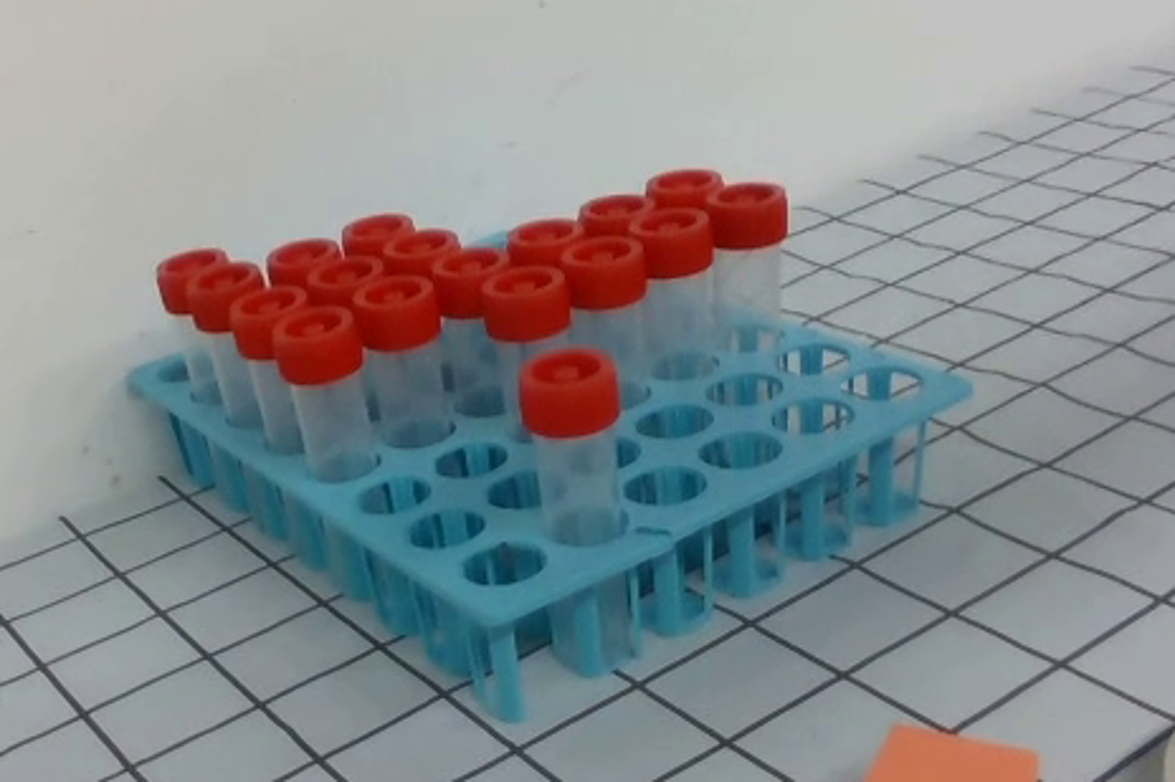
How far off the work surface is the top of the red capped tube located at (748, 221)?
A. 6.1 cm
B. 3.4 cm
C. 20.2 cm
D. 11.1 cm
D.
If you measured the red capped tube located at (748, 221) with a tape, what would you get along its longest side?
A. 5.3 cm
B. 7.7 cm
A.
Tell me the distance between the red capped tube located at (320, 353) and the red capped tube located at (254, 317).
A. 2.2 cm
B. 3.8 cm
B.
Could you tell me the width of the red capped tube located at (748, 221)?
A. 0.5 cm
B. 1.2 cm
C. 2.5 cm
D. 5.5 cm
C.
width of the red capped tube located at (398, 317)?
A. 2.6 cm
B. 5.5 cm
A.
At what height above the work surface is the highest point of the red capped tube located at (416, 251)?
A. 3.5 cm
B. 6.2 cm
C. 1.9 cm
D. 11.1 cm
D.
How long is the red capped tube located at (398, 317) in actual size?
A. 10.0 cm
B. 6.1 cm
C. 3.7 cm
B.
